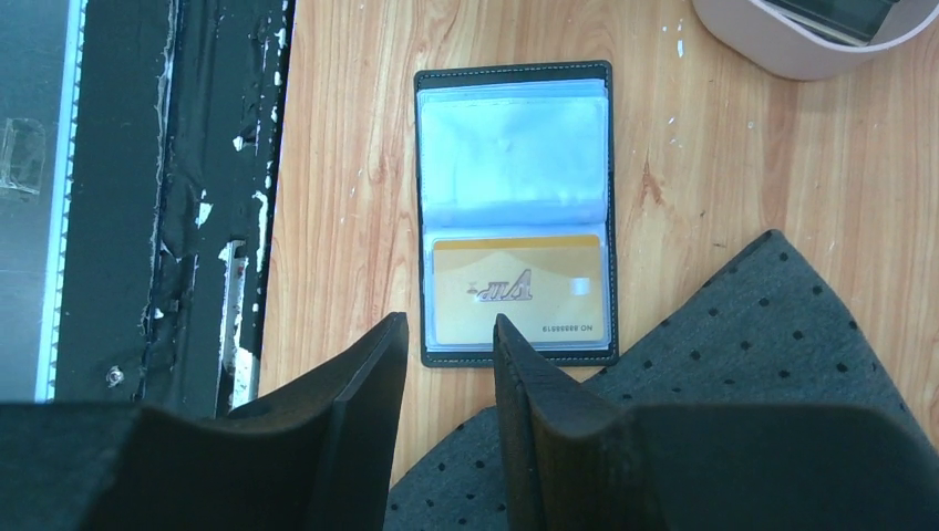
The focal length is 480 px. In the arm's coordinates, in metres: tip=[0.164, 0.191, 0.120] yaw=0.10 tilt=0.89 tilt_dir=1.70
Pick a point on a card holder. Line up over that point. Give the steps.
Card holder: pixel (515, 155)
Going straight down, the gripper lands at: (462, 304)
Error right in the picture ≈ 0.028 m
Error up in the picture ≈ 0.077 m
Picture right, in the arm's axes = (cos(yaw), sin(yaw)) = (cos(0.10), sin(0.10)) = (0.995, 0.100)
Picture up, in the arm's axes = (-sin(yaw), cos(yaw)) = (-0.100, 0.995)
Move = error right × picture right + error up × picture up = 0.028 × (0.995, 0.100) + 0.077 × (-0.100, 0.995) = (0.020, 0.079) m
Target = tip + move = (0.164, 0.191) + (0.020, 0.079) = (0.184, 0.270) m
Length of the move = √(0.020² + 0.079²) = 0.081 m
Lined up to begin with (within 0.02 m)? 0.081 ≥ 0.02, so no
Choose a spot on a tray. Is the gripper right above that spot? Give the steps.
Tray: pixel (797, 60)
Going straight down, the gripper lands at: (462, 304)
Error right in the picture ≈ 0.157 m
Error up in the picture ≈ 0.115 m
Picture right, in the arm's axes = (cos(yaw), sin(yaw)) = (cos(0.10), sin(0.10)) = (0.995, 0.100)
Picture up, in the arm's axes = (-sin(yaw), cos(yaw)) = (-0.100, 0.995)
Move = error right × picture right + error up × picture up = 0.157 × (0.995, 0.100) + 0.115 × (-0.100, 0.995) = (0.145, 0.130) m
Target = tip + move = (0.164, 0.191) + (0.145, 0.130) = (0.309, 0.321) m
Length of the move = √(0.145² + 0.130²) = 0.195 m
Lined up (within 0.02 m)? 0.195 ≥ 0.02, so no
